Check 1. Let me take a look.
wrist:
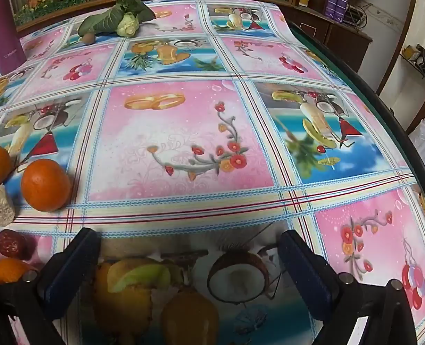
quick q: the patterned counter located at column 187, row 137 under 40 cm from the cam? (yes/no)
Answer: yes
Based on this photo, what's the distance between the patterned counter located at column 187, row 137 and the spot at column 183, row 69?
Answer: That's roughly 11.0 cm.
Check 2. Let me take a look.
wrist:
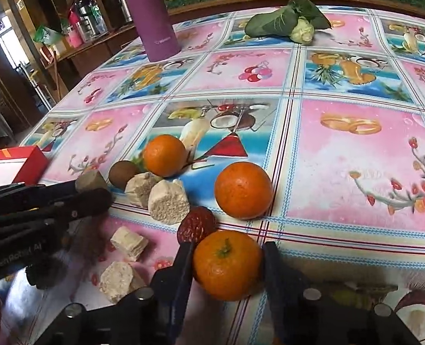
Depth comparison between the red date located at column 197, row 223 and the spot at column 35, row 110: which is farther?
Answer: The spot at column 35, row 110 sits farther back.
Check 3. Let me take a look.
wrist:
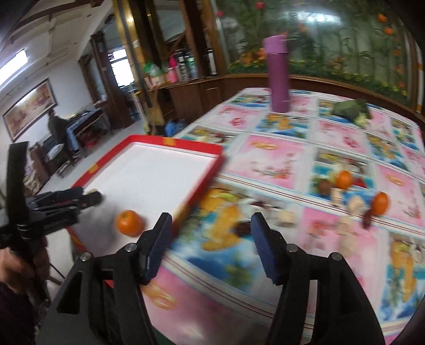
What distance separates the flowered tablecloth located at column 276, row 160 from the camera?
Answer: Roughly 26.7 cm.
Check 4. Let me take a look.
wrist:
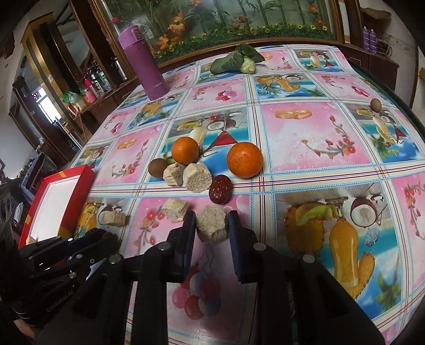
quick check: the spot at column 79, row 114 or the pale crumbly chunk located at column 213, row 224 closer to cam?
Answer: Closer: the pale crumbly chunk located at column 213, row 224
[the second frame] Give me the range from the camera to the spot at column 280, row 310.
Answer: That's 7.0 cm.
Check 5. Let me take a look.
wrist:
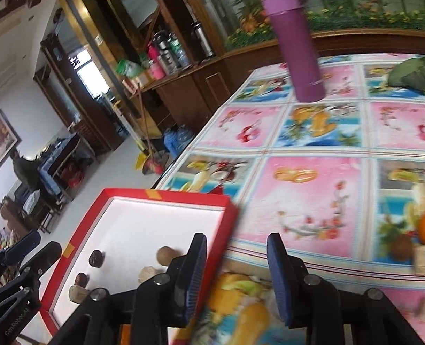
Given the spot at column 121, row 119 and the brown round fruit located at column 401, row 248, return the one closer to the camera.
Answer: That would be the brown round fruit located at column 401, row 248.
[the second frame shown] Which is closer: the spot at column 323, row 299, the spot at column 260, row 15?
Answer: the spot at column 323, row 299
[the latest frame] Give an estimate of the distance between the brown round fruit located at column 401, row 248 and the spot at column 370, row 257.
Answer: ~3.2 cm
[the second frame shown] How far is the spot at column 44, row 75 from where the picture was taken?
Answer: Maybe 169.3 cm.
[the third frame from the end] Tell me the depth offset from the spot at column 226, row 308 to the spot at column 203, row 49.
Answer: The spot at column 203, row 49 is farther by 116.1 cm.
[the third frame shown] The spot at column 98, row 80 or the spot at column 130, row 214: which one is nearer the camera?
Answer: I'd say the spot at column 130, row 214.
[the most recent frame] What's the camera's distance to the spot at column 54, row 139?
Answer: Approximately 383.6 cm.
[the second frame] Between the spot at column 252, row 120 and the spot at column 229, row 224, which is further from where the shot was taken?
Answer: The spot at column 252, row 120 is more distant.
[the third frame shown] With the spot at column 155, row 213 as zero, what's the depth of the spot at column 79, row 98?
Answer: 296.1 cm behind.
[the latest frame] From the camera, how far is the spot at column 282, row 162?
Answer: 26.9 cm.
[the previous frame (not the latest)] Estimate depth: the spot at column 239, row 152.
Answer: Roughly 13.9 cm.
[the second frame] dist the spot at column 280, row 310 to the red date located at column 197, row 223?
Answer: Approximately 7.2 cm.
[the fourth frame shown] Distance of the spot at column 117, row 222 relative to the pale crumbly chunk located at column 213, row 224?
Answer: About 10.8 cm apart.
